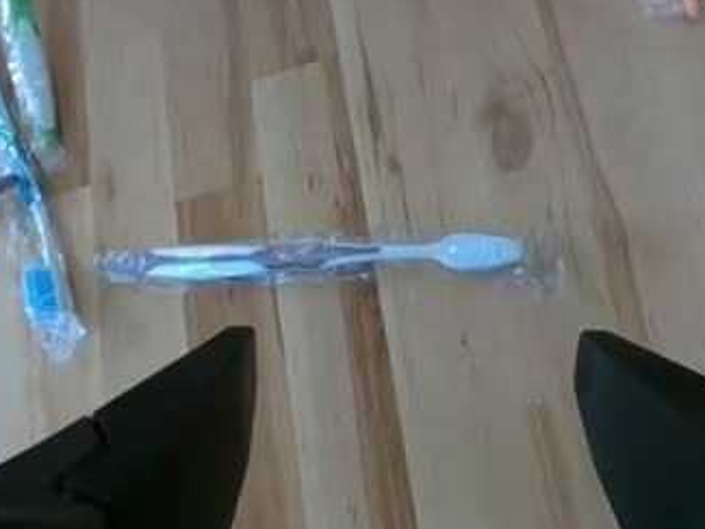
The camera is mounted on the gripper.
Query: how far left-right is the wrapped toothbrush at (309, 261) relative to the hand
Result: 3.1 cm left
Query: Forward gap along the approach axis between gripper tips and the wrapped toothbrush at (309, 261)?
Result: 18.2 cm
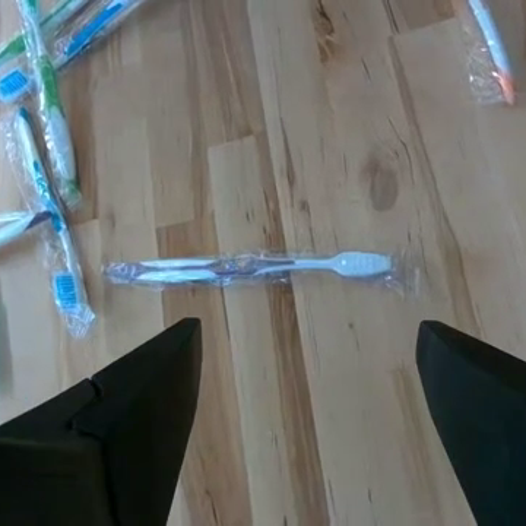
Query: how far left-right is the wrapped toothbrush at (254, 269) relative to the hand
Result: 2.0 cm left
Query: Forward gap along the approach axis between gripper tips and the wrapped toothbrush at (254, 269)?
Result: 18.1 cm
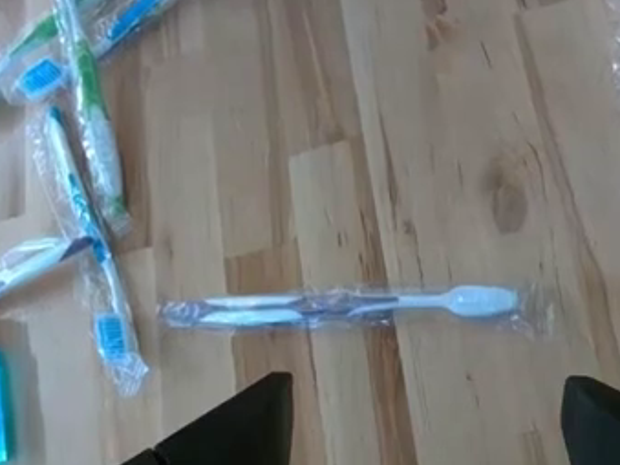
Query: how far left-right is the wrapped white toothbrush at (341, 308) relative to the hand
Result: 2.9 cm left
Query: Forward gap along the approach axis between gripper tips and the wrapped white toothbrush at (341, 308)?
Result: 18.3 cm
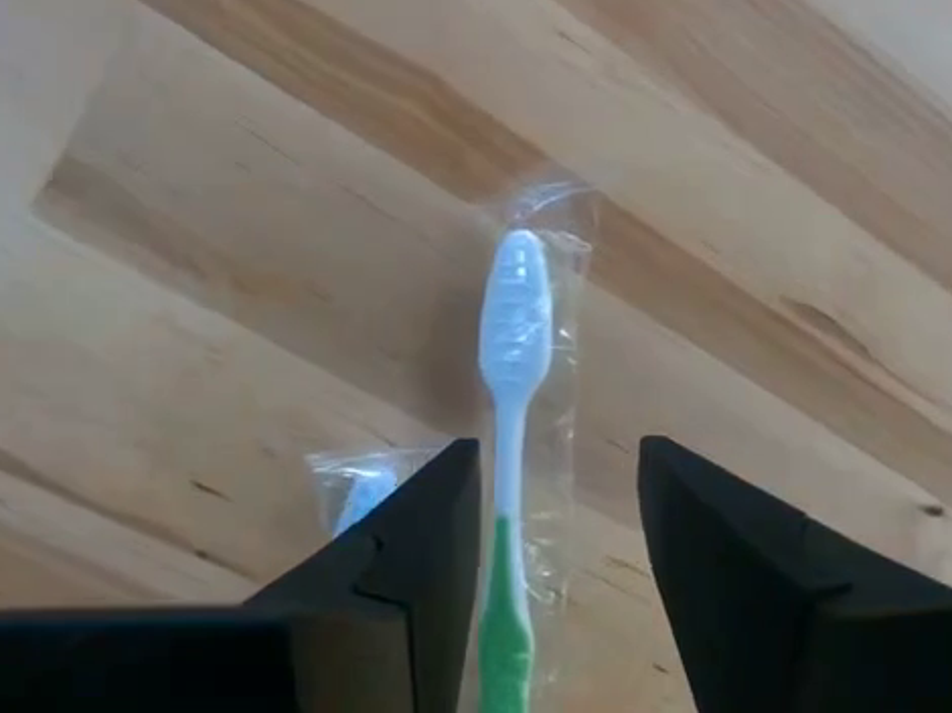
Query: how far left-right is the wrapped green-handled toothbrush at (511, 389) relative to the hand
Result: 1.0 cm left
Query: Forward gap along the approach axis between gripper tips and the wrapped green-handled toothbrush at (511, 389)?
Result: 1.0 cm
